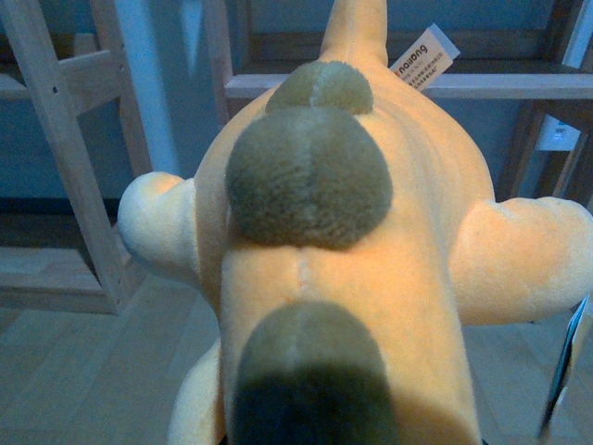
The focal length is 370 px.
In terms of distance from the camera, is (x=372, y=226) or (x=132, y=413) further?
(x=132, y=413)

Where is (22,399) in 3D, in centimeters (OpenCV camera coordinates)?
(-49.8, 31.4, 66.6)

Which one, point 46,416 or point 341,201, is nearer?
point 341,201

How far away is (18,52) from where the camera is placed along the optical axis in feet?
1.779

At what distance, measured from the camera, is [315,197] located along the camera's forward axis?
55 mm

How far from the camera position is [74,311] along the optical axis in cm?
83.5

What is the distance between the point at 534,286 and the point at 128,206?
0.145 meters

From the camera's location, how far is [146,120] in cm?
88.3

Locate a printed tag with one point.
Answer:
(424, 57)

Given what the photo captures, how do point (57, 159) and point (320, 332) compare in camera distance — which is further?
point (57, 159)

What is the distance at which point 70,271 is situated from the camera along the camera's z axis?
87.4cm

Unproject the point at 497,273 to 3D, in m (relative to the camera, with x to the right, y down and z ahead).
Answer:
(0.063, 0.015, 0.115)

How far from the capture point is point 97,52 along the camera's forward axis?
0.724 m

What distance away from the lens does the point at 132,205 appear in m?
0.141

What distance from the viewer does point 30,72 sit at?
557 millimetres

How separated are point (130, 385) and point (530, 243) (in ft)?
2.459

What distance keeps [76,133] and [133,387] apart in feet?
1.566

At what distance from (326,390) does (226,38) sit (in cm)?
60.8
